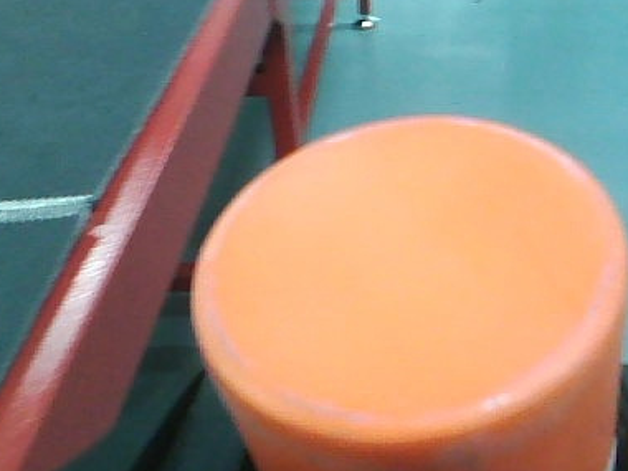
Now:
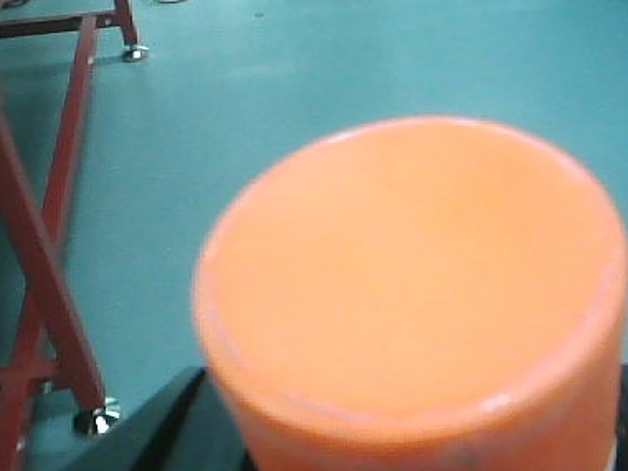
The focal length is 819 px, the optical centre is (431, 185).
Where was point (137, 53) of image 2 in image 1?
[367, 23]
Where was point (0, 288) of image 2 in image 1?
hidden
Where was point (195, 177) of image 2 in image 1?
hidden
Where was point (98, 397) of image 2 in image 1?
hidden
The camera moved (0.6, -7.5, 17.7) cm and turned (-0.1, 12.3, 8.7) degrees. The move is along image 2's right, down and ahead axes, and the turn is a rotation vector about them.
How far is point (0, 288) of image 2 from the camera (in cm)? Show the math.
Same point in image 1: hidden, so can't triangulate
Depth by eye ≈ 166.3 cm
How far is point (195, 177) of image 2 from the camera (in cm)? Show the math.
Same point in image 1: hidden, so can't triangulate
Depth by eye ≈ 200.0 cm
